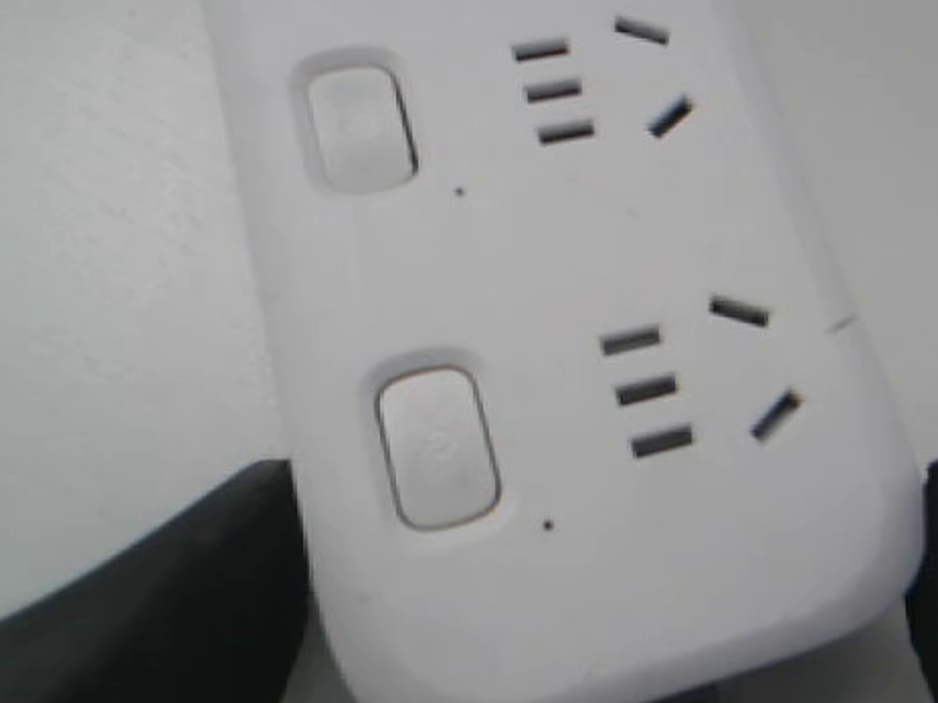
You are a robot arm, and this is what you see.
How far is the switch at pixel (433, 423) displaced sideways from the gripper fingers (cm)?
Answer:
1.9 cm left
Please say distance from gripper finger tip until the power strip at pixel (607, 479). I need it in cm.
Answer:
2.5 cm
